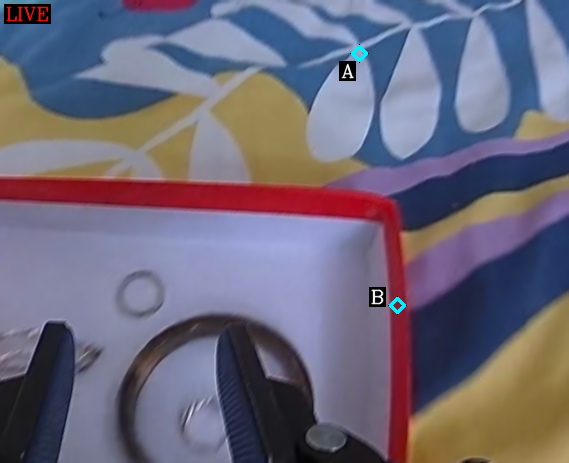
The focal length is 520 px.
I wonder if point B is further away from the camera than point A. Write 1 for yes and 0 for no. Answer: 0
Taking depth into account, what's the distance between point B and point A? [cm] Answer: about 17.7 cm
